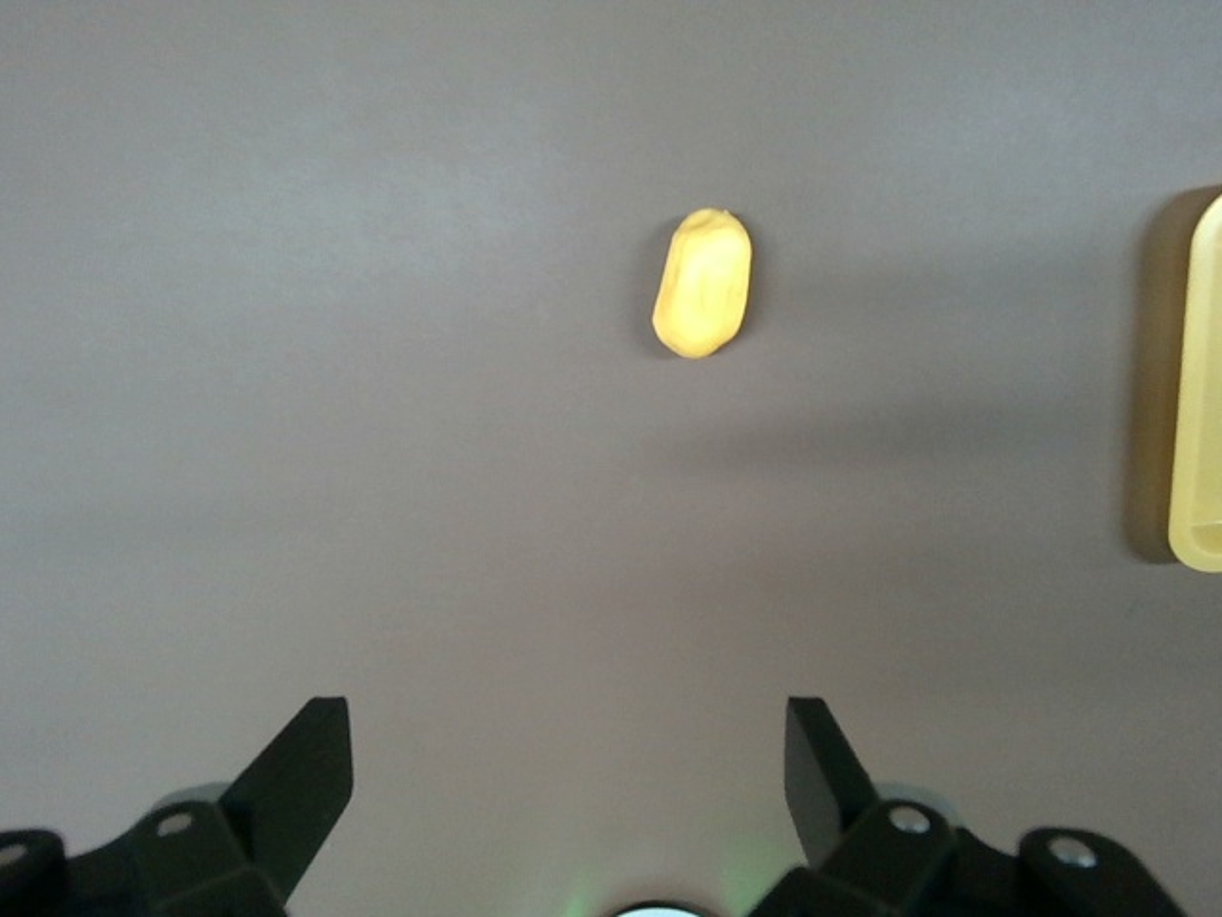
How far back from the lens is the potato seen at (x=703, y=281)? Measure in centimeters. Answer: 43.2
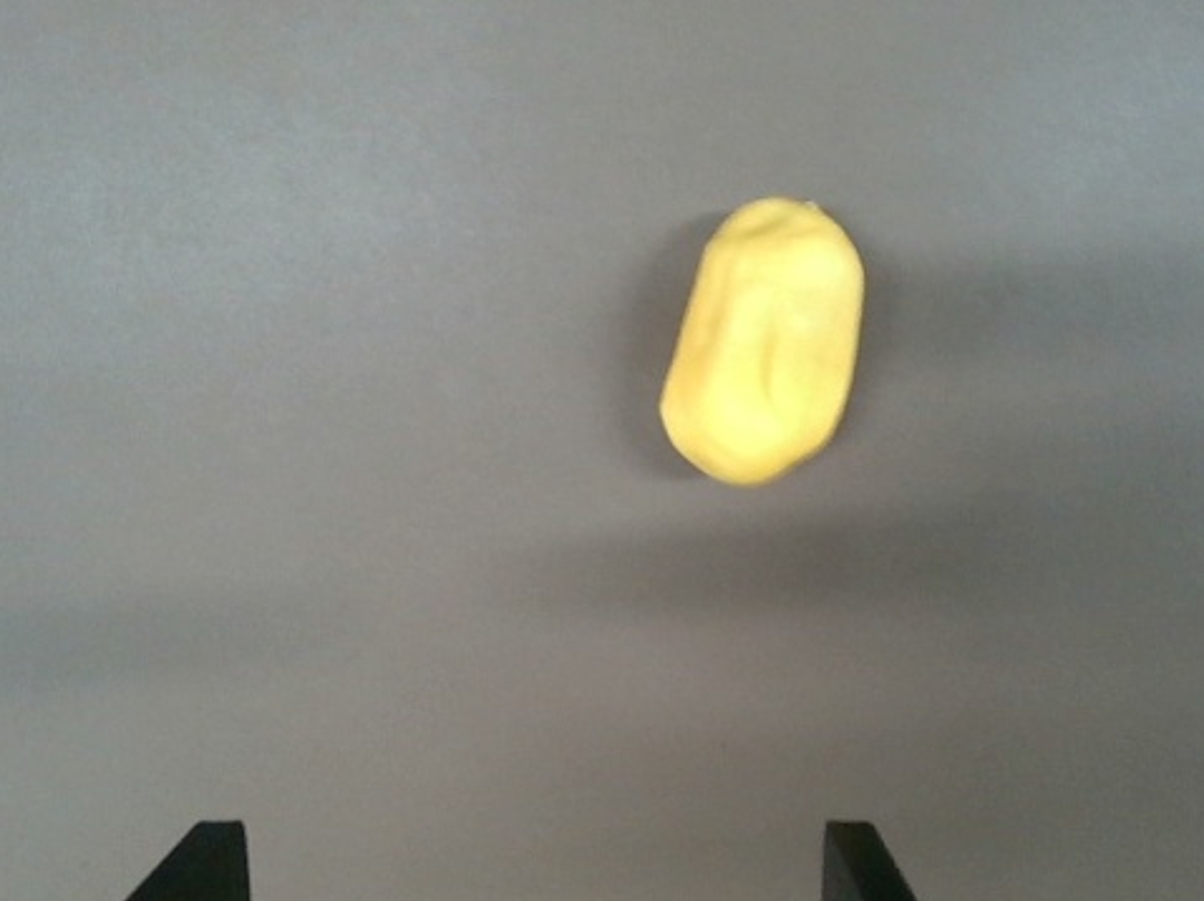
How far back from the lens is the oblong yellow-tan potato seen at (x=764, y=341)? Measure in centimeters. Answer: 30.4
